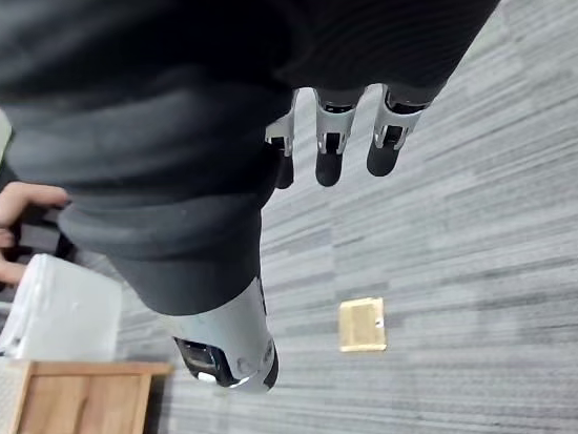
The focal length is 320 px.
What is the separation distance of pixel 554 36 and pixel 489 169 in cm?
28.0

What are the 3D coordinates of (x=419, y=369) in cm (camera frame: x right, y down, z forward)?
(24.5, 28.6, 58.1)

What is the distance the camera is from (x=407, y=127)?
147 millimetres

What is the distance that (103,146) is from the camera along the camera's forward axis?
0.050 metres

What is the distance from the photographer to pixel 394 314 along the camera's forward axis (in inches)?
25.47

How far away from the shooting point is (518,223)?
0.557m

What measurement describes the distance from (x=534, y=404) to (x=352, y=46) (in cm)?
62.5

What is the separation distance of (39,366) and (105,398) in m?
0.218

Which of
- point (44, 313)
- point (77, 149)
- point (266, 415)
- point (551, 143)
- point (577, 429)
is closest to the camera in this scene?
point (77, 149)

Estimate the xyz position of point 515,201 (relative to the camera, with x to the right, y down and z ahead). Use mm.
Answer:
(401, -27, 572)

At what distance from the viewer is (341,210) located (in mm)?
839

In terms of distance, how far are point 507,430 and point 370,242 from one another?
1.352ft

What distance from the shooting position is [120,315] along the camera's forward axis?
1613 mm

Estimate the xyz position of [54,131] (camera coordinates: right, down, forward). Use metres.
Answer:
(-0.036, -0.013, 0.049)

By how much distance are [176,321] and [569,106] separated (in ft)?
2.435

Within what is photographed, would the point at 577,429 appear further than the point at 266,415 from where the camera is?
No

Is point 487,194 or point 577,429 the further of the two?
point 487,194

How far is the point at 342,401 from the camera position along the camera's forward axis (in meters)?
0.662

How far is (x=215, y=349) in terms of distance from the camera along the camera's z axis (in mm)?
89

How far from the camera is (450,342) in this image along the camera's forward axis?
0.563 metres

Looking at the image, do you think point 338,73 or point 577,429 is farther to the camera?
point 577,429

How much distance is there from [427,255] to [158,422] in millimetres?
1109

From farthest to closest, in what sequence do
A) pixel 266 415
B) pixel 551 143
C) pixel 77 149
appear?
1. pixel 266 415
2. pixel 551 143
3. pixel 77 149
